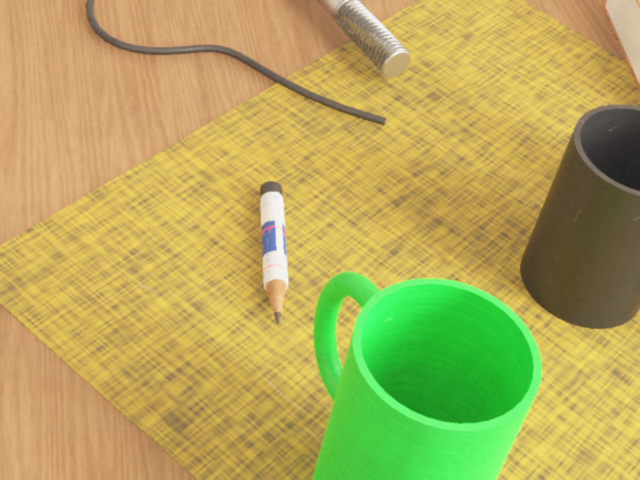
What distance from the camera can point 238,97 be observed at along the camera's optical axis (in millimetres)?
677

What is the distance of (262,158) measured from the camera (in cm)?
64.3

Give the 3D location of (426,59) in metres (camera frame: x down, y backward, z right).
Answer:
(-0.110, -0.728, 0.065)

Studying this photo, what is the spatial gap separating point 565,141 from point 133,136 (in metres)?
0.249

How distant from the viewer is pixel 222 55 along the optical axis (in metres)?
0.701

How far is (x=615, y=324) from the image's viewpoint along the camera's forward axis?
59.5cm

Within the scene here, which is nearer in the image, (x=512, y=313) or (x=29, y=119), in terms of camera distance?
(x=512, y=313)

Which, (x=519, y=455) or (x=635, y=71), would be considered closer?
(x=519, y=455)

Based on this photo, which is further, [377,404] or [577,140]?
[577,140]

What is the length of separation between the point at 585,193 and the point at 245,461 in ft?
0.641

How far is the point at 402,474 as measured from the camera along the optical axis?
0.428 meters

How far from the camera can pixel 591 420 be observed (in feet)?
1.817

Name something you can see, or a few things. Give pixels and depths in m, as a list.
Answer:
- bolt (368,35): 0.698 m
- mug (428,372): 0.489 m

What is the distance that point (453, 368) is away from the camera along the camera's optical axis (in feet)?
1.582

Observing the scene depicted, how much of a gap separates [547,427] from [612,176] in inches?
5.44

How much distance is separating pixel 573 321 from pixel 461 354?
5.38 inches

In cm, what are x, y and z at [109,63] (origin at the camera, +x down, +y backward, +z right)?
(-10.1, -68.0, -12.0)

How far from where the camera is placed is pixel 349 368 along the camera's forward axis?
42.9cm
